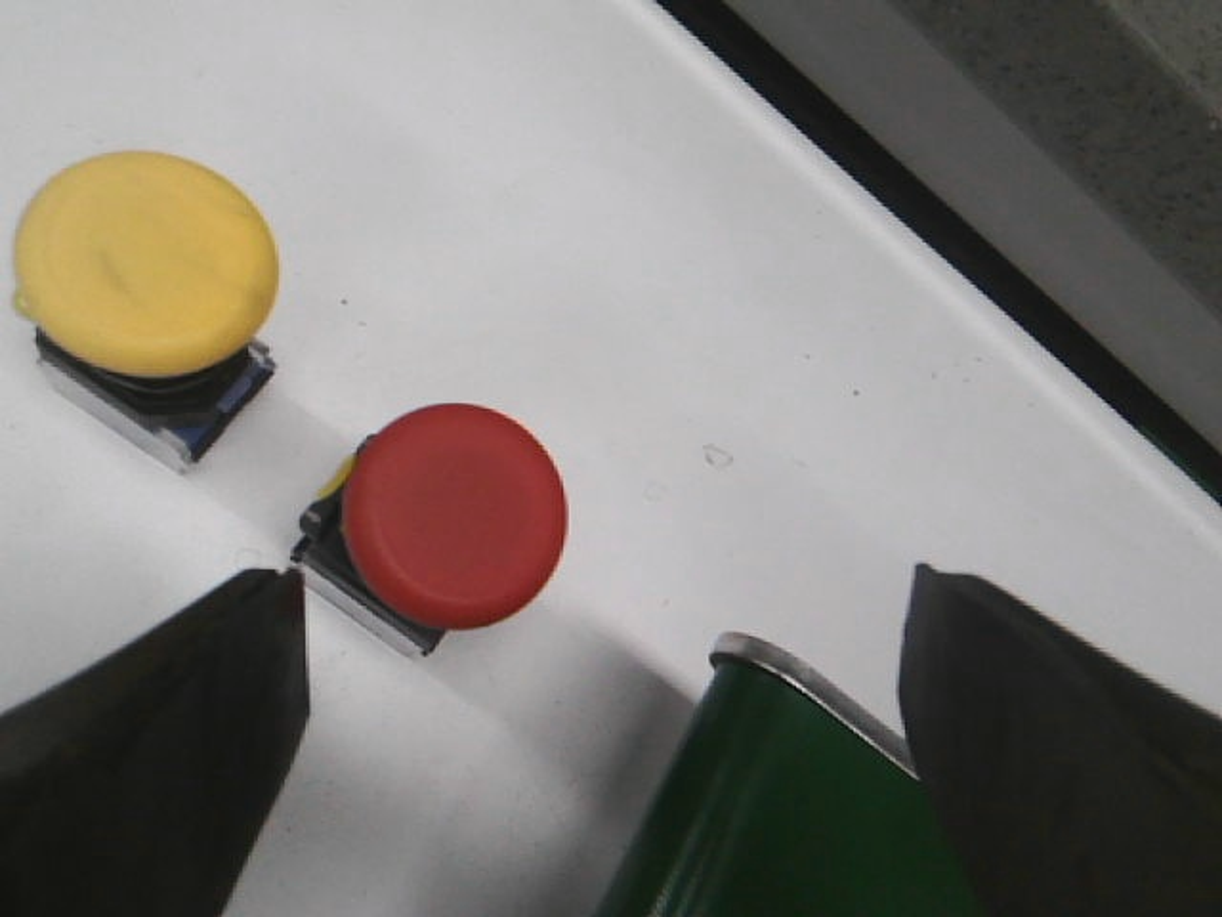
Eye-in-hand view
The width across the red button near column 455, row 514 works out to 3.9cm.
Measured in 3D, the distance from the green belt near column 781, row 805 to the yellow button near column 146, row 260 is 14.5cm.
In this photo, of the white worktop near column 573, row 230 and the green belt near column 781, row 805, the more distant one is the white worktop.
